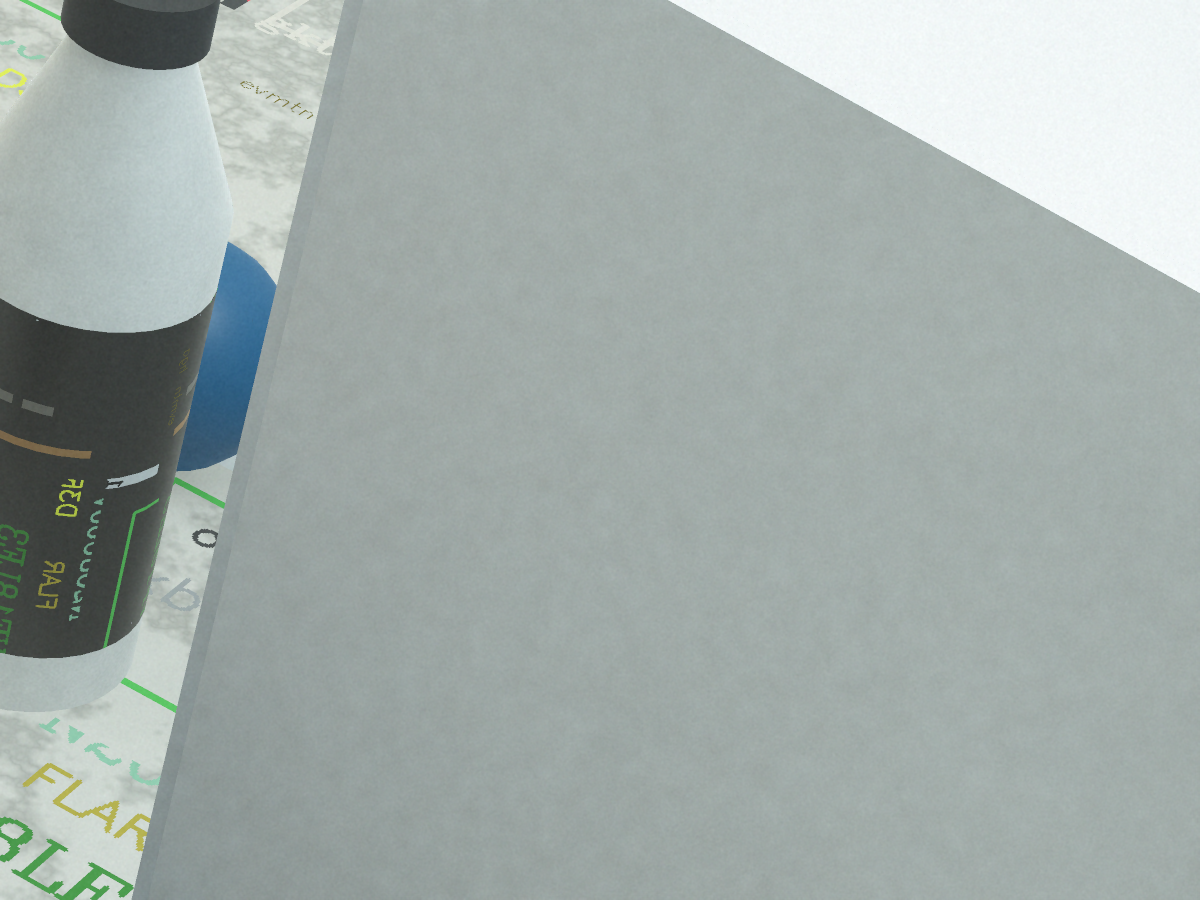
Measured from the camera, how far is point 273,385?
0.529m

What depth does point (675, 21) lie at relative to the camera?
1.538 ft

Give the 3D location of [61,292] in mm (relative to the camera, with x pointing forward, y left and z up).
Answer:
(756, 107, 31)

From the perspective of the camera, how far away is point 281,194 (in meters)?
1.014

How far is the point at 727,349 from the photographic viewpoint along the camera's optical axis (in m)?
0.482

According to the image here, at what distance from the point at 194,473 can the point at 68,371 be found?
138 millimetres

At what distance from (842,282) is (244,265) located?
0.426 meters

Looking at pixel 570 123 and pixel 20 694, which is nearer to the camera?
pixel 570 123

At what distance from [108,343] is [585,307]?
0.943 ft

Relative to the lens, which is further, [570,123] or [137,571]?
[137,571]

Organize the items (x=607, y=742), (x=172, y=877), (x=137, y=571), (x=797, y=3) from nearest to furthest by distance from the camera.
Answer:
(x=797, y=3) → (x=607, y=742) → (x=172, y=877) → (x=137, y=571)

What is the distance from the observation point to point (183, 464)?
0.881 meters

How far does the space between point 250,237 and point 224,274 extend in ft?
0.401

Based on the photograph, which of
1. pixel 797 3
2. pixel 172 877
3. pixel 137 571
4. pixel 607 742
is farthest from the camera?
pixel 137 571

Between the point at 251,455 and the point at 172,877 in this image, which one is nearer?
the point at 251,455

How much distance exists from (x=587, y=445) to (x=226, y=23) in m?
0.604

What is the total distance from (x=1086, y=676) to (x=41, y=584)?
37.2cm

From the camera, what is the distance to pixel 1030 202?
449 mm

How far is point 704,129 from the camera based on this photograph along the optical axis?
47.2 centimetres

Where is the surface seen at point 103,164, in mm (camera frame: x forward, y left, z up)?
(747, 97, 56)

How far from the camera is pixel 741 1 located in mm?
473

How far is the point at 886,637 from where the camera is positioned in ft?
1.589

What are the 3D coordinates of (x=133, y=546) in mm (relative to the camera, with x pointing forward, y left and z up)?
(803, 98, -20)
